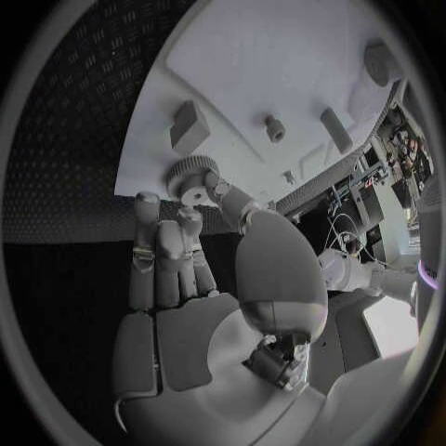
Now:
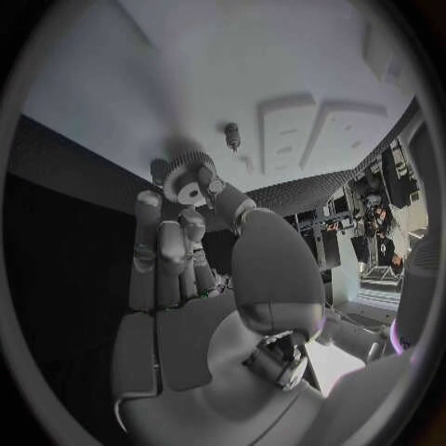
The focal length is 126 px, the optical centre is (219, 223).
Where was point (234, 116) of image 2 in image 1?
[288, 167]
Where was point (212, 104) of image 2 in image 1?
[280, 168]
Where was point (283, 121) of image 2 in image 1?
[311, 159]
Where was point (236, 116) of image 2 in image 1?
[289, 167]
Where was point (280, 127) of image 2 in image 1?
[310, 162]
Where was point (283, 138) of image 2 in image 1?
[312, 163]
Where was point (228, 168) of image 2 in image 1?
[283, 186]
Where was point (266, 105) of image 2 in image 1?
[303, 158]
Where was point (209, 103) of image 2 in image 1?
[279, 168]
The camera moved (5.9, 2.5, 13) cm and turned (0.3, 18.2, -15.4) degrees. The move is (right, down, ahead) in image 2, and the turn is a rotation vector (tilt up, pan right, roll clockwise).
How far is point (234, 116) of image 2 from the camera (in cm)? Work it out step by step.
Same point in image 1: (288, 167)
Lens distortion: too large to triangulate
Estimated depth ≈ 9.6 cm
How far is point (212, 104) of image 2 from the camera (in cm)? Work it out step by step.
Same point in image 1: (280, 168)
Lens distortion: too large to triangulate
Estimated depth ≈ 8.3 cm
